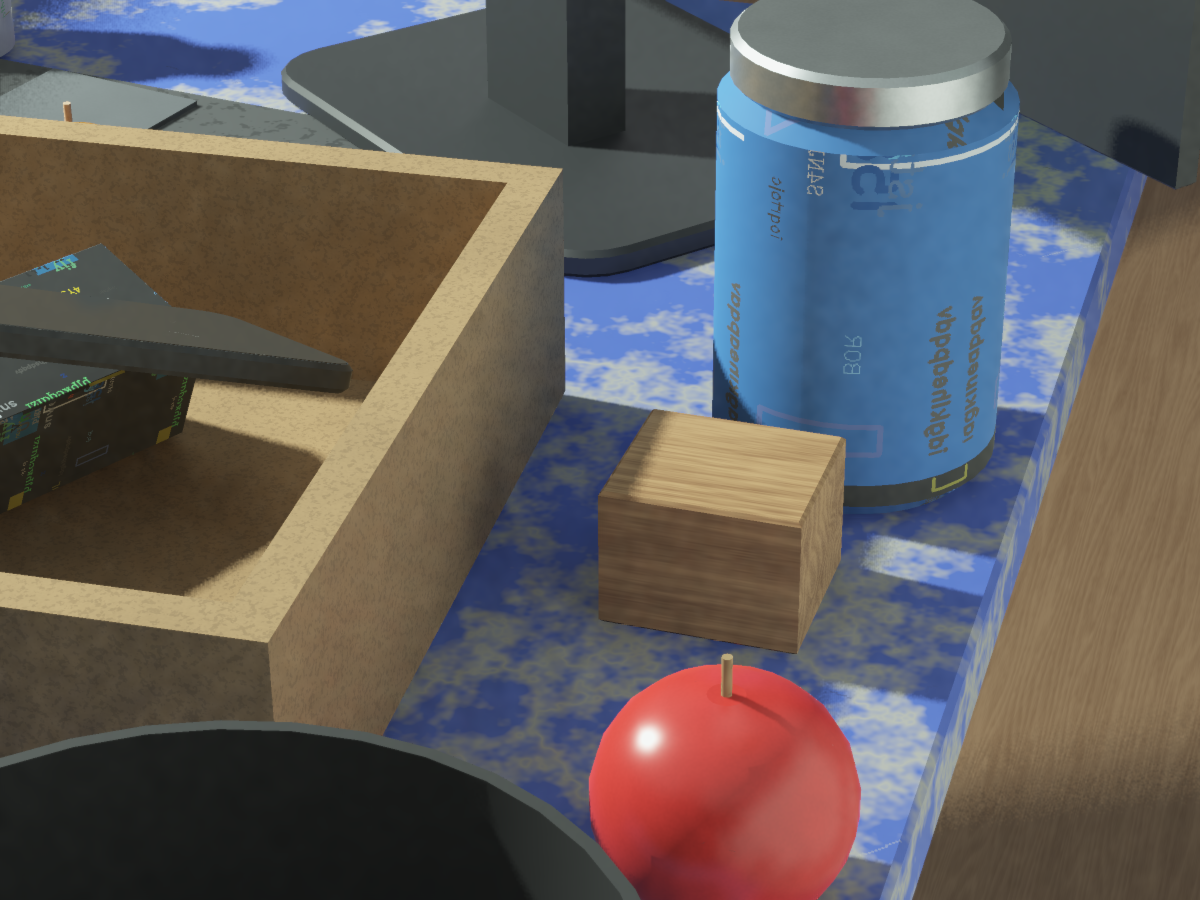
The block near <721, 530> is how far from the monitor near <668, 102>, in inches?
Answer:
13.8
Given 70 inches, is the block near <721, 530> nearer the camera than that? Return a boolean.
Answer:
True
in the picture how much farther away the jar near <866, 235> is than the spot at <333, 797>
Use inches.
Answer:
7.8
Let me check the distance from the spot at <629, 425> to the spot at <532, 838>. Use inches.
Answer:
13.0
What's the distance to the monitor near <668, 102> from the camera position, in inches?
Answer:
41.1
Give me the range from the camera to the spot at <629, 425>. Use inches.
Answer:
33.4
